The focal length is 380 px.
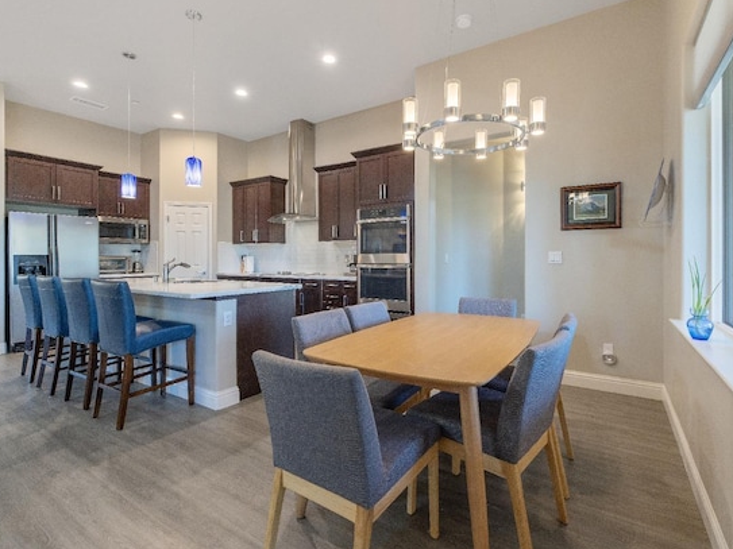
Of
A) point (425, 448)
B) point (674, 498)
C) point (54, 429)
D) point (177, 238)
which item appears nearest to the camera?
point (425, 448)

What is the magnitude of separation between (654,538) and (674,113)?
253cm

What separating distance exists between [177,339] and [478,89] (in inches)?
141

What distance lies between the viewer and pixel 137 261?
6.58 metres

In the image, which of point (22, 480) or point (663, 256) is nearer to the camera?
point (22, 480)

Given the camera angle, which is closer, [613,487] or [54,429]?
[613,487]

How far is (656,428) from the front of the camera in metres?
2.44

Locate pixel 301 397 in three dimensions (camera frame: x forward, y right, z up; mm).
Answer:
(1170, -191, -370)

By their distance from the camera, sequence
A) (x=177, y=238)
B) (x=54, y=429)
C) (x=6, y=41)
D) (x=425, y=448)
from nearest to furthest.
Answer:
(x=425, y=448) → (x=54, y=429) → (x=6, y=41) → (x=177, y=238)

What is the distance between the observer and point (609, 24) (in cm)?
308

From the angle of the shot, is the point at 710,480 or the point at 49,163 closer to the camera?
the point at 710,480

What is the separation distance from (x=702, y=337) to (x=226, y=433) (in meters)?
2.80

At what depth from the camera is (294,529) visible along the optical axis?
1674mm

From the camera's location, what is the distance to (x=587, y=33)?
318 centimetres

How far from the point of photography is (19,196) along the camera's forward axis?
16.8 ft

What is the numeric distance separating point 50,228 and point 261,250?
2803 millimetres

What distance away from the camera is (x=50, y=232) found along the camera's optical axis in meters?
5.05

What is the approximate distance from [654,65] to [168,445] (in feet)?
14.7

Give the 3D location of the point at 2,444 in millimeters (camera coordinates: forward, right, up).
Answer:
(2531, -2248, -1053)

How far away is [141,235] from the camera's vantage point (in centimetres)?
633

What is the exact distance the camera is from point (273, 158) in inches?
267

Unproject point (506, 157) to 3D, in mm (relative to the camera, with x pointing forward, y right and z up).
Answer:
(5489, 2098, 1744)

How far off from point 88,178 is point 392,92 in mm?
4536
